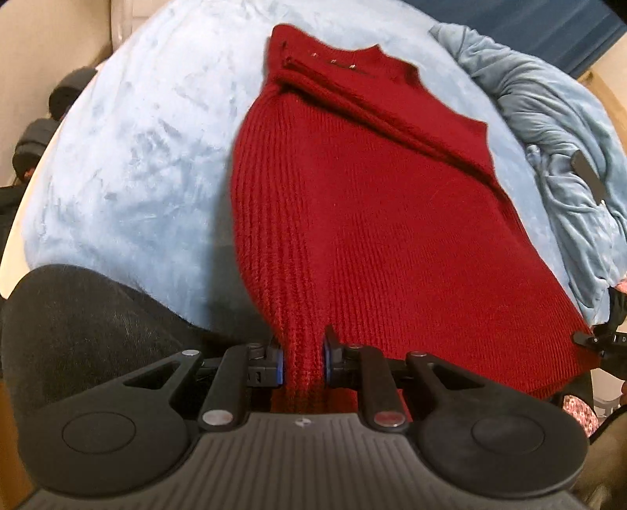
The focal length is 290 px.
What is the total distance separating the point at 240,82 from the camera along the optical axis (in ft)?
1.039

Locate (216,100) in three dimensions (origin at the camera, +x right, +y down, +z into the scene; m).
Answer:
(-0.103, -0.184, 0.290)

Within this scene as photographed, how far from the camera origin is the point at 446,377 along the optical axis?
0.270 feet

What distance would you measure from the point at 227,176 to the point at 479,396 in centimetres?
25.3

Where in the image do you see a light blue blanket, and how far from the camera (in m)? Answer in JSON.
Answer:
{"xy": [129, 156], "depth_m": 0.229}

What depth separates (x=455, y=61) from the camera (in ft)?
2.613

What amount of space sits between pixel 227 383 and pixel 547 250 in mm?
758

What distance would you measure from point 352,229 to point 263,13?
523mm

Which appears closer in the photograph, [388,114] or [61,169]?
[61,169]

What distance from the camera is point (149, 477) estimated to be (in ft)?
0.125

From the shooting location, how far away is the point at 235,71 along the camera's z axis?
32.4 centimetres

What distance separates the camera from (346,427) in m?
0.059

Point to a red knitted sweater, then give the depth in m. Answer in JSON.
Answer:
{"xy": [376, 204], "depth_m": 0.276}

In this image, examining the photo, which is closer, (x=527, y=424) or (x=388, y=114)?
(x=527, y=424)

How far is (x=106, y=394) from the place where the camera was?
0.061 m

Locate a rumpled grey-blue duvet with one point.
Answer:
(556, 130)

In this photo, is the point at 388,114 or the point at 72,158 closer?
the point at 72,158

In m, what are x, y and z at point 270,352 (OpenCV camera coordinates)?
(-0.013, 0.034, 0.105)

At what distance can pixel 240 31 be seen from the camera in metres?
0.371

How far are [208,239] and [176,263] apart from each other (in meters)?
0.033
